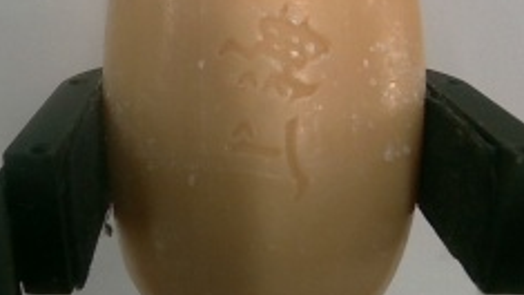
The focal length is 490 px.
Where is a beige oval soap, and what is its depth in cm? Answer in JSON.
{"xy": [264, 63], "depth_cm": 7.4}
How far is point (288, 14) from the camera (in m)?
0.07
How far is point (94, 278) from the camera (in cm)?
18.3
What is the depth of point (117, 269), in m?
0.18
